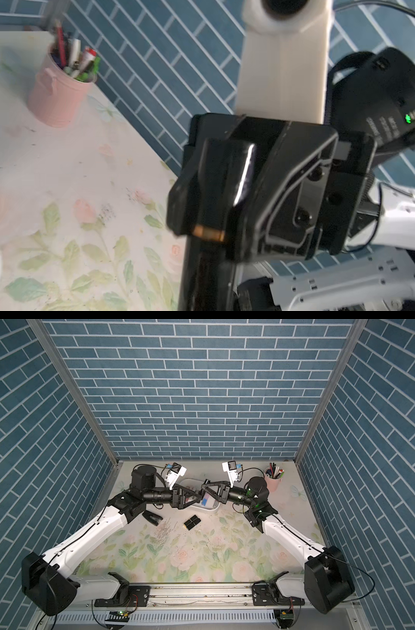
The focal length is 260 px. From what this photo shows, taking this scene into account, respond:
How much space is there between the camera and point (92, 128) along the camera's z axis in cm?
56.4

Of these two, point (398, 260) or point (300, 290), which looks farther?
point (300, 290)

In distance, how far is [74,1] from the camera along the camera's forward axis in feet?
2.15

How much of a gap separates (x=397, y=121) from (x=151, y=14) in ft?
1.94

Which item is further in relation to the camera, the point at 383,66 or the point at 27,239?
the point at 27,239

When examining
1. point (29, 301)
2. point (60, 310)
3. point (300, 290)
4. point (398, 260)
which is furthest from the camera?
point (300, 290)

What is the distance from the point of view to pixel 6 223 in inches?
12.31

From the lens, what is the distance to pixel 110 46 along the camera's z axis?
2.218 ft

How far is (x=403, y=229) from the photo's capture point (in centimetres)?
30.3

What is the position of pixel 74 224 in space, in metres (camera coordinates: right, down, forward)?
(-0.224, 0.109, 0.394)

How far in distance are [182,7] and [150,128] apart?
0.921 feet

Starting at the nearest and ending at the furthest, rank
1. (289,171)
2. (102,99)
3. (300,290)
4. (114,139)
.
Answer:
(289,171)
(300,290)
(114,139)
(102,99)

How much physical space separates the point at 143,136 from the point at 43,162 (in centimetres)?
34.8

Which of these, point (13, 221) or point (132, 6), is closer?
point (13, 221)

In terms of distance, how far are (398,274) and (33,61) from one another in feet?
2.47

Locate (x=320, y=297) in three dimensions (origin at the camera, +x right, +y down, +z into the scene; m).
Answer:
(0.178, 0.216, 0.434)

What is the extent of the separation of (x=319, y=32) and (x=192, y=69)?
0.57 meters

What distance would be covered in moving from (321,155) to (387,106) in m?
0.10

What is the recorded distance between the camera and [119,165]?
562 mm

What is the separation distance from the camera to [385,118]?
0.19 m

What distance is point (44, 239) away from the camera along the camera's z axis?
1.117ft

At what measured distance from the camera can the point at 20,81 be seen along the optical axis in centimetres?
47.9

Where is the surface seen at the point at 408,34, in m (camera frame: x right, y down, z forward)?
(0.347, -0.197, 0.566)
